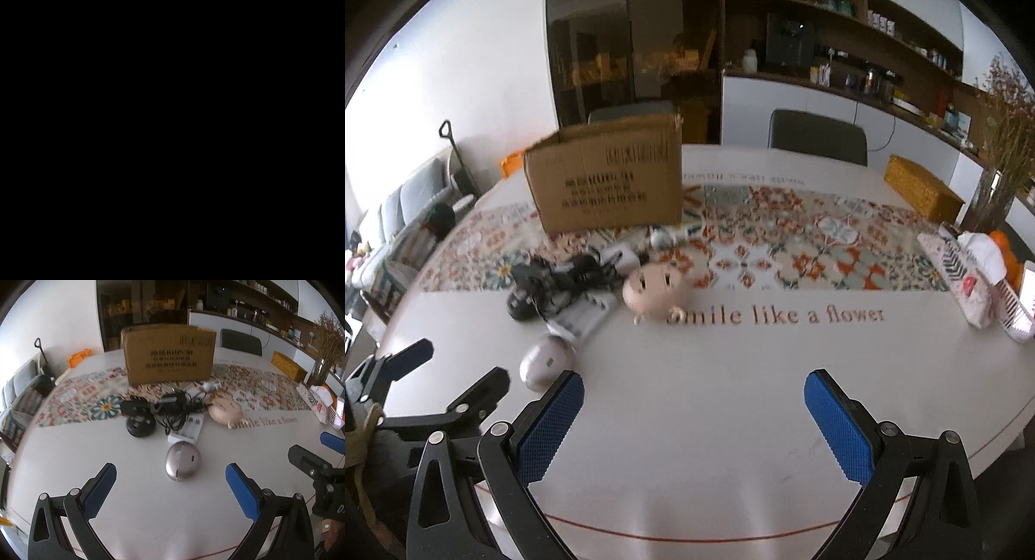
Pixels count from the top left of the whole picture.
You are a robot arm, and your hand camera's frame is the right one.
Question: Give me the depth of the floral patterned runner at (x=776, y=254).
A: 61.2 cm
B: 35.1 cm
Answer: B

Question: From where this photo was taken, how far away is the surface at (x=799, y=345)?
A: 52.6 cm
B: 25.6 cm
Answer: B

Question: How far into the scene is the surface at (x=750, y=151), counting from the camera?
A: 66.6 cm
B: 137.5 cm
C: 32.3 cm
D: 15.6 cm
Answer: A

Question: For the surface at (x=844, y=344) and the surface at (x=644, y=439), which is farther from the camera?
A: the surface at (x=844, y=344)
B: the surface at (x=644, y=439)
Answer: A

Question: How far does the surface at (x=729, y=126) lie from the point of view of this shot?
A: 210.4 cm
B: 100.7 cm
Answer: B

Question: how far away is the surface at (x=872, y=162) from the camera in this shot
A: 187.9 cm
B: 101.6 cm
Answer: B

